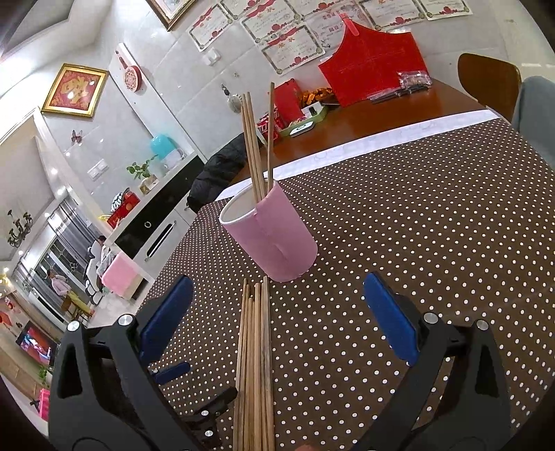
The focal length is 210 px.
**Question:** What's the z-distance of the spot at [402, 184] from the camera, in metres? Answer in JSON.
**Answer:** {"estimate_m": 0.274}

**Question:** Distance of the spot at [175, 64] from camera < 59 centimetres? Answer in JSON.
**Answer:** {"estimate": false}

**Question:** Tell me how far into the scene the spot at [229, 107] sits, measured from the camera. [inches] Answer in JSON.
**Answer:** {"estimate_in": 45.8}

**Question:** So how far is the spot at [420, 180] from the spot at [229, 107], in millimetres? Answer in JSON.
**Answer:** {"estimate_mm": 1201}

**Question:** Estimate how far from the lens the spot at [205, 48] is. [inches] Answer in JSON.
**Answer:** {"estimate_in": 35.9}

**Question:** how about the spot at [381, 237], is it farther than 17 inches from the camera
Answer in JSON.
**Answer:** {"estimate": false}

